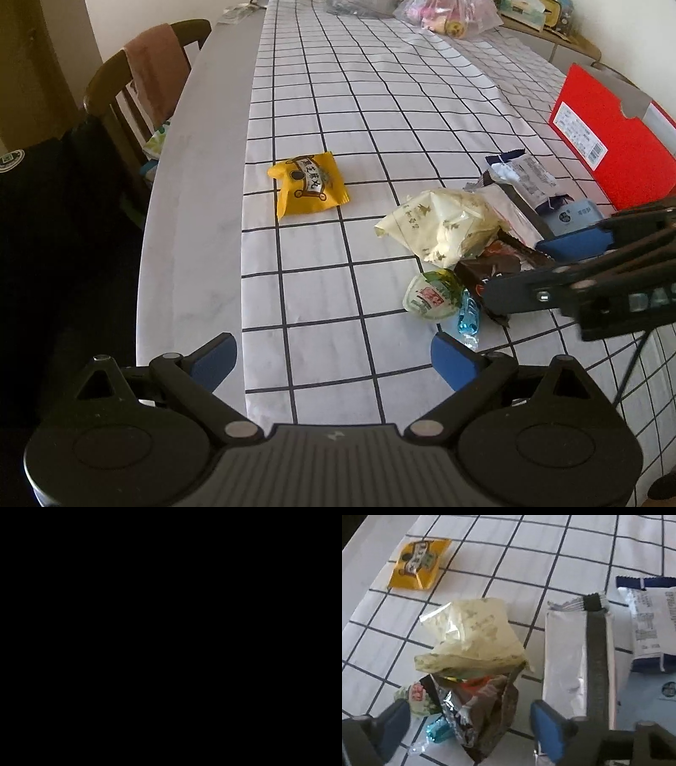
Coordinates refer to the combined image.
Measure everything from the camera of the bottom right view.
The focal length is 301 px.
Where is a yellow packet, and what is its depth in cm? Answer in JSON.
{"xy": [419, 562], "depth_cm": 25.6}
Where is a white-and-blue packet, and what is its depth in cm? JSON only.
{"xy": [664, 623], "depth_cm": 17.4}
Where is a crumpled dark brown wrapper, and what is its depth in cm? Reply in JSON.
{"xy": [481, 711], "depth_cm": 13.7}
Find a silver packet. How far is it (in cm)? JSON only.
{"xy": [569, 667], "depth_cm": 17.5}
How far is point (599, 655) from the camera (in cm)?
17.3
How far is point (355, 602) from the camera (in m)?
0.286
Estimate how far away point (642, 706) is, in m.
0.161
